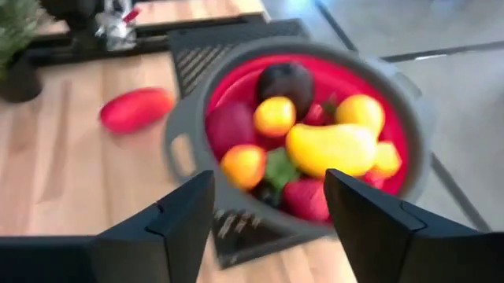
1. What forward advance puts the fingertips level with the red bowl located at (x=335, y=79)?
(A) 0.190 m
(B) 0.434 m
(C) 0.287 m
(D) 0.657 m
A
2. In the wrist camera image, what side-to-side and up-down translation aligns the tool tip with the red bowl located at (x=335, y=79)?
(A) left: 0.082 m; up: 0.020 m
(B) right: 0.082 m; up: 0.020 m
B
